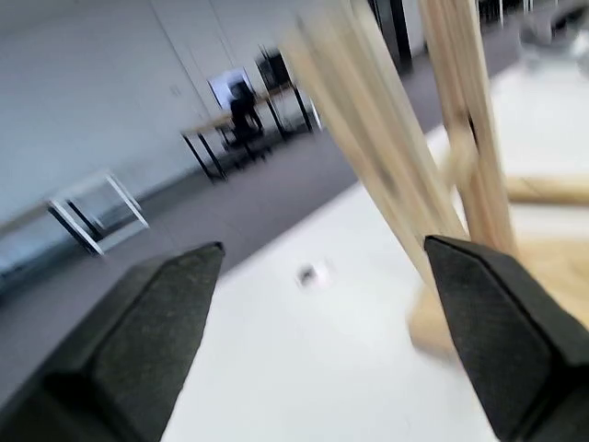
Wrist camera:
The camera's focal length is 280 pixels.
[INFO] distance from camera to point (x=148, y=376): 6.0 centimetres
[INFO] distance from camera to point (x=160, y=392): 6.3 centimetres
[INFO] distance from camera to point (x=194, y=341): 7.9 centimetres
[INFO] distance from camera to point (x=441, y=281): 8.9 centimetres
[INFO] distance from camera to point (x=131, y=308): 5.7 centimetres
[INFO] distance from camera to point (x=498, y=395): 6.3 centimetres
[INFO] point (x=516, y=425) z distance from camera: 5.8 centimetres
